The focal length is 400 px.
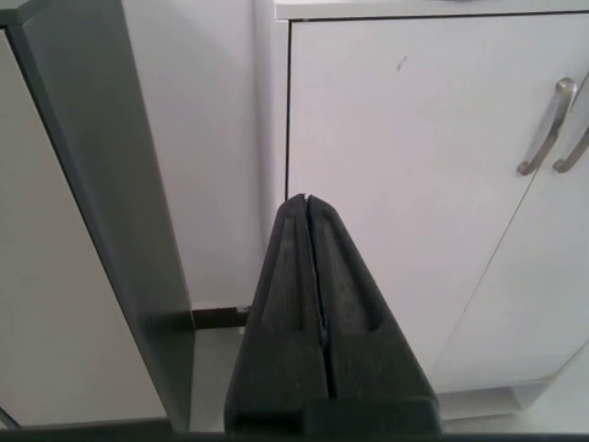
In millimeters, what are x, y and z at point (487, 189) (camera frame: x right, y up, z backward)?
(200, 32, -425)

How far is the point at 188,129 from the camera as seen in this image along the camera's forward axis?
1.975 ft

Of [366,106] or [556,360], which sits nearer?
[366,106]

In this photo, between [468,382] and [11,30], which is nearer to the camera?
[11,30]

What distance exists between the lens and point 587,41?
335mm

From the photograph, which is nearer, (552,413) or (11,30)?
(11,30)

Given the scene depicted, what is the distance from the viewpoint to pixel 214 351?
876mm

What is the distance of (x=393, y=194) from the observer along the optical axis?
15.99 inches

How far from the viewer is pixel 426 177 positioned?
1.312 ft

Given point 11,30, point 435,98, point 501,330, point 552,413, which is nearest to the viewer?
point 11,30

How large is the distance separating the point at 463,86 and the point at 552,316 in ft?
1.35

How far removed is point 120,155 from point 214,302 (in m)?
0.49

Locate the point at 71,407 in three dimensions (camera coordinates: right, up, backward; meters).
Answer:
(-0.332, -0.278, -0.568)

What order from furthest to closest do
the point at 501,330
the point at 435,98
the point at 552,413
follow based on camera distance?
the point at 552,413 > the point at 501,330 > the point at 435,98

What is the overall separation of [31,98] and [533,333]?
0.69 metres

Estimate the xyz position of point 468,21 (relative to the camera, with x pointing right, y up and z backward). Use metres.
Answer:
(0.133, 0.153, -0.313)

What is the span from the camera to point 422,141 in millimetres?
374

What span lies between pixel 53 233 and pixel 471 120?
40.5 cm

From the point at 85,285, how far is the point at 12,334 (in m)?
0.13

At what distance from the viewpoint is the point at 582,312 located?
23.19 inches

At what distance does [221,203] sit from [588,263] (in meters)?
0.54

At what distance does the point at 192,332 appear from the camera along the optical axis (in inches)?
34.00

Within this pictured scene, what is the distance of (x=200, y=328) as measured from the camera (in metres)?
0.91
